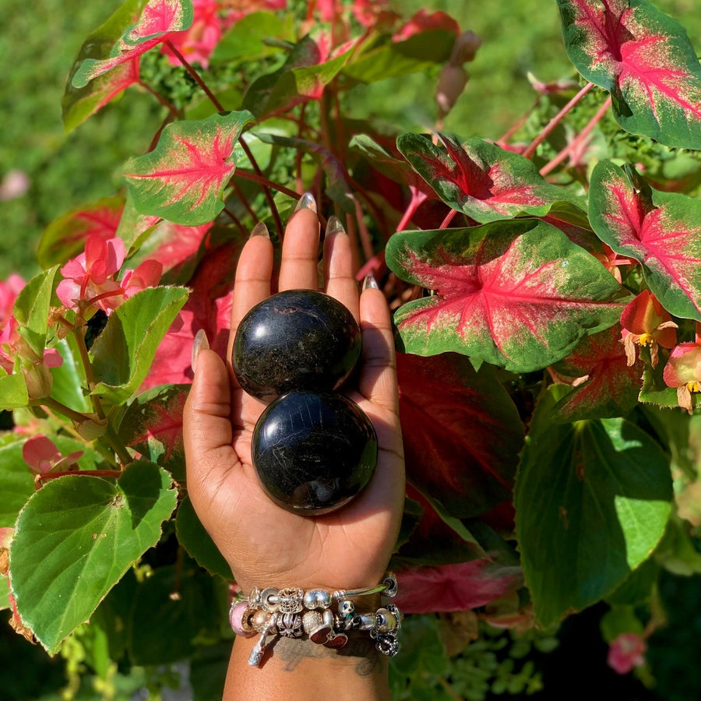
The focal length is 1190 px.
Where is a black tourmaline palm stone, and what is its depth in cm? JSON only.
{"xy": [295, 344], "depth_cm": 55.2}
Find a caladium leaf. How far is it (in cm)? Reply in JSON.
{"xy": [503, 292], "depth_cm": 56.2}
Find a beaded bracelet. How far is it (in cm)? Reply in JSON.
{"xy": [316, 617], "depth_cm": 54.8}
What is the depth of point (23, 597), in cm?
53.1
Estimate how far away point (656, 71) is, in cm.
57.8
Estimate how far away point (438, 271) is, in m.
0.565
